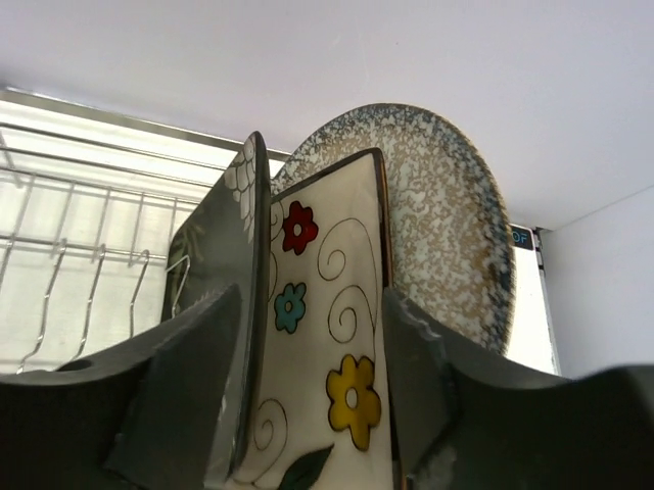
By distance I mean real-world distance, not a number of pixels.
A straight line from point x=348, y=94 to point x=315, y=412 would be 11.8 inches long.
A straight line from point x=636, y=360 to point x=191, y=385 would be 22.9 inches long.
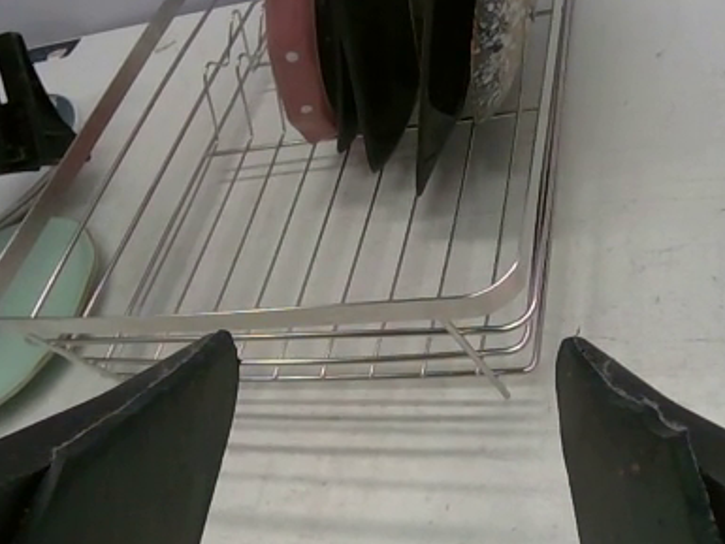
A straight line from point x=70, y=507 to point x=306, y=91 would be 15.4 inches long.
A straight line from point x=57, y=452 to point x=643, y=21 would be 20.9 inches long.
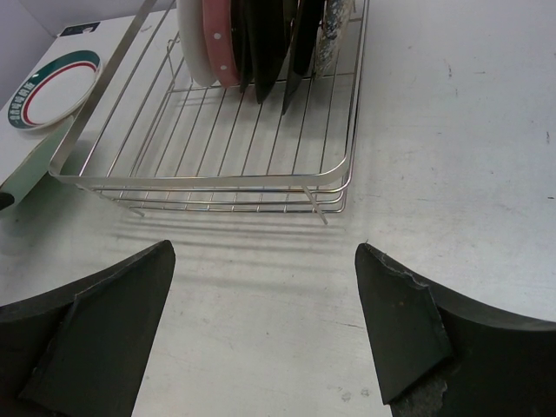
A straight line from point x=312, y=381 to point x=261, y=366 would be 1.9 inches long.
A straight line from point x=486, y=199 to point x=407, y=184 would be 2.8 inches long.
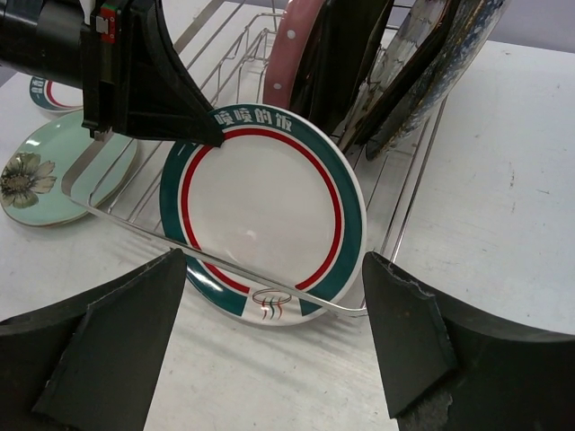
A straight line from point x=343, y=374 to point x=374, y=241 would be 5.4 inches long.
A straight line from point x=467, y=374 to point x=416, y=312 would be 1.0 inches long.
